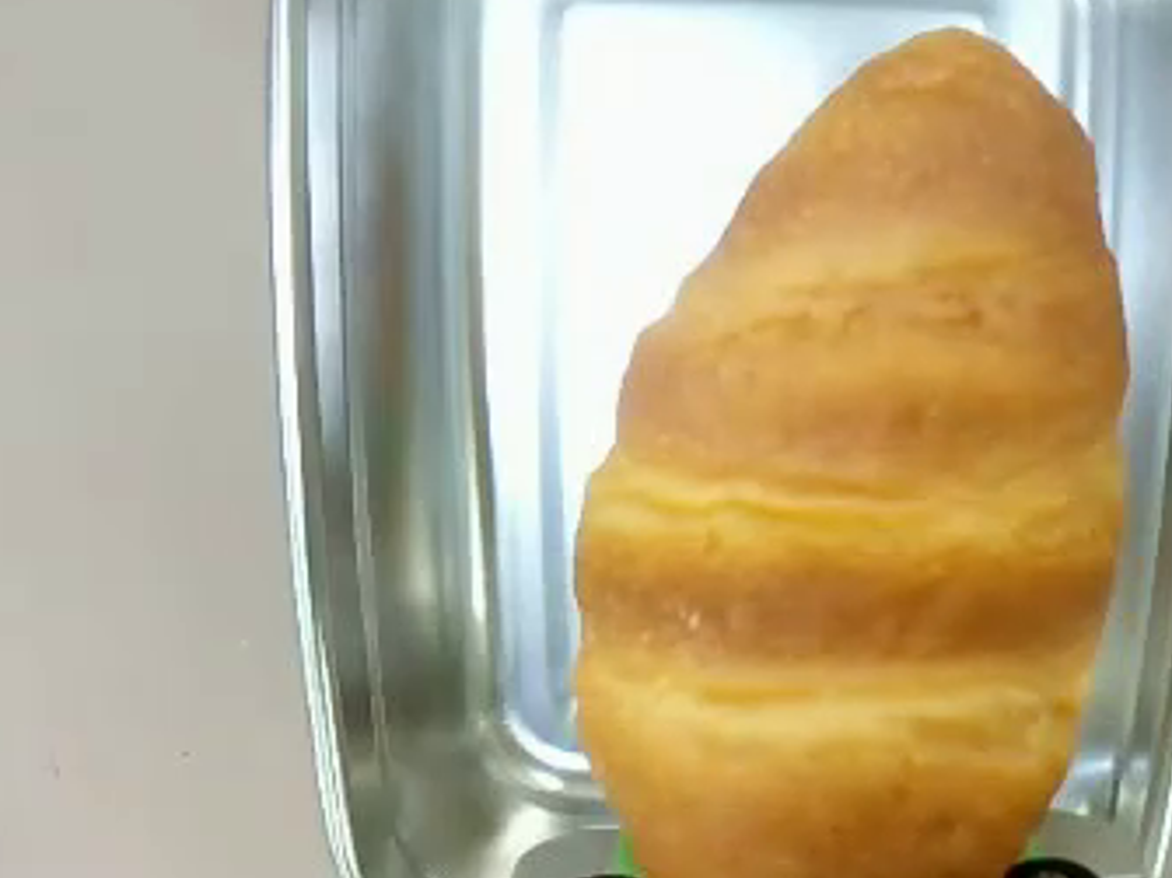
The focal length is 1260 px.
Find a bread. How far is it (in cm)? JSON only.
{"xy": [855, 564], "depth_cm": 10.5}
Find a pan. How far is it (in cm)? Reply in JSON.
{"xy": [344, 355], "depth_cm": 17.2}
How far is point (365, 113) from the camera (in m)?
0.168
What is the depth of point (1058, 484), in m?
0.108
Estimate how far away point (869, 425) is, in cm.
10.5
